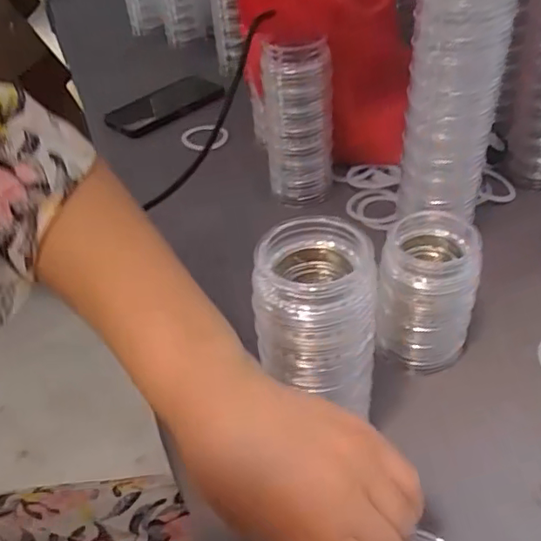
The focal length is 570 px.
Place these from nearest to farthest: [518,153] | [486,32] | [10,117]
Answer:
[10,117], [486,32], [518,153]

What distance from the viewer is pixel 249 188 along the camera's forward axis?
0.69 meters

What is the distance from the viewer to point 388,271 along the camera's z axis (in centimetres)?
40.3

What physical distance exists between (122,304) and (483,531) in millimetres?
254

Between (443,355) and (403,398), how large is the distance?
0.04m

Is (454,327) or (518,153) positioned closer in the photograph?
(454,327)

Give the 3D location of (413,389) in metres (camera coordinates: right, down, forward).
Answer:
(0.109, 0.092, 0.428)

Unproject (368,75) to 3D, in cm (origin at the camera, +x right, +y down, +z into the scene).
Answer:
(10.7, -20.9, 64.3)

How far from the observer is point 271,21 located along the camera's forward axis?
55.1 centimetres

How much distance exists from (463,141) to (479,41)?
0.252ft

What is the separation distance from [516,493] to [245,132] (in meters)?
0.55

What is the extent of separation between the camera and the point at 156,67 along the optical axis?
50.27 inches

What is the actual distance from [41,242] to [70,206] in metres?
0.02

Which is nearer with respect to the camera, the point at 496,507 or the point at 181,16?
the point at 496,507

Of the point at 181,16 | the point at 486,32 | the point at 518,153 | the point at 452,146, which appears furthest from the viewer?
the point at 181,16

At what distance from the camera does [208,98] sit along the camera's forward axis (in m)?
0.82

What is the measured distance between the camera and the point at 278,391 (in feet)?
0.80

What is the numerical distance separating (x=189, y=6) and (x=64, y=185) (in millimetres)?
795

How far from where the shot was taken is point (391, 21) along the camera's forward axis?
56.8 centimetres

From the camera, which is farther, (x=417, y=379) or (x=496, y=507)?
(x=417, y=379)

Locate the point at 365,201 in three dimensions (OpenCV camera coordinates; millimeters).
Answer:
(104, -72, 633)

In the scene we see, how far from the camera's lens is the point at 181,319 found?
0.26 metres

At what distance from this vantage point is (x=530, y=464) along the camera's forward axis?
36.4cm
